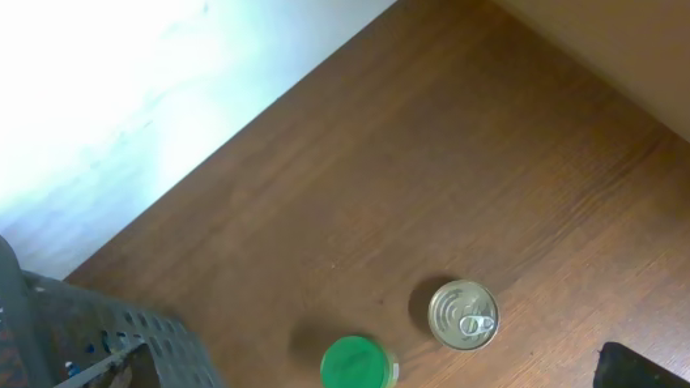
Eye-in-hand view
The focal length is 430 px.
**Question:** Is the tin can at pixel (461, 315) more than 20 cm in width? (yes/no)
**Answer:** no

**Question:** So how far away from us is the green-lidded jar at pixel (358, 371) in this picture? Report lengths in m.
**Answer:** around 0.412 m

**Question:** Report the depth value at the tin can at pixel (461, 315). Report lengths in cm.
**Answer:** around 45.7 cm

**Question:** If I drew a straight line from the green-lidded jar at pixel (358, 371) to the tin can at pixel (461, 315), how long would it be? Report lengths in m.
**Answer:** around 0.126 m

